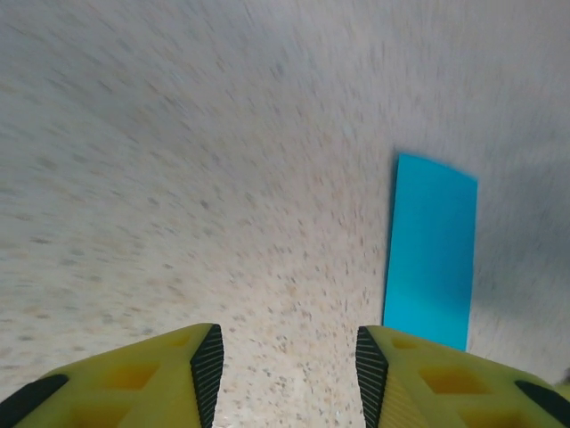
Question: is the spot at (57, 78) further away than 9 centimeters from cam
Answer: Yes.

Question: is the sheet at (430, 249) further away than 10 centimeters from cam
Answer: Yes.

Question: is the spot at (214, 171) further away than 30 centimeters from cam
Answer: No.

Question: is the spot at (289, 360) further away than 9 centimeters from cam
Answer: Yes.

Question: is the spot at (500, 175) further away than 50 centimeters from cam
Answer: No.

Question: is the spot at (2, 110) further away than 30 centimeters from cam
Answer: No.

